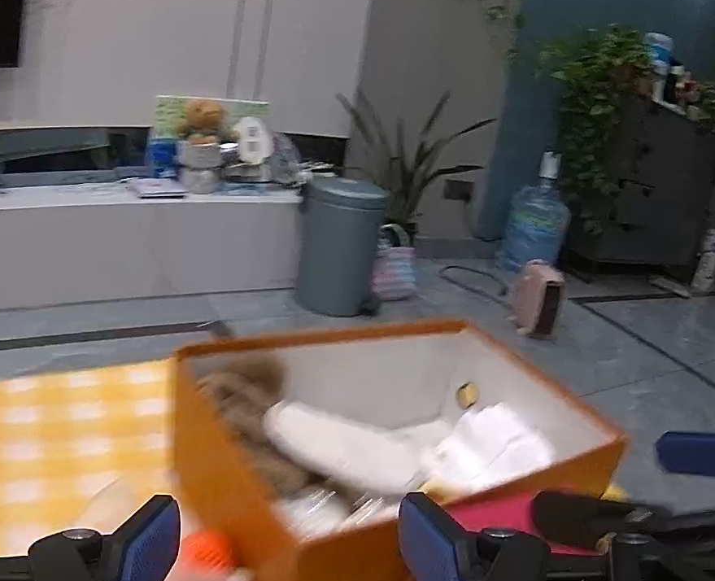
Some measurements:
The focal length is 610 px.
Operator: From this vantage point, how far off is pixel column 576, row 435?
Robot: 45.7 centimeters
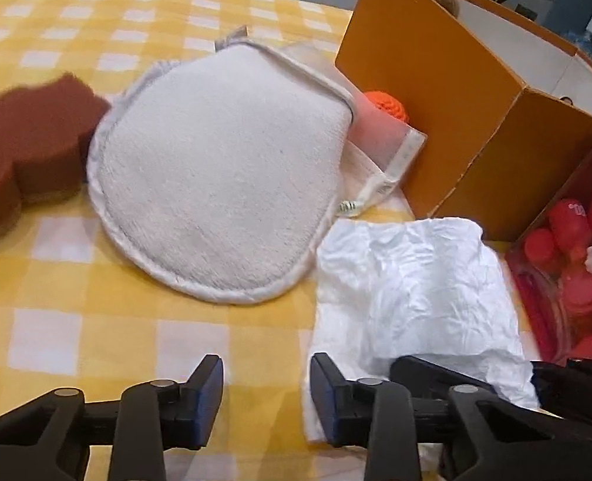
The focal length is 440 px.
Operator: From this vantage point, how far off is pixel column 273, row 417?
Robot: 16.9 centimeters
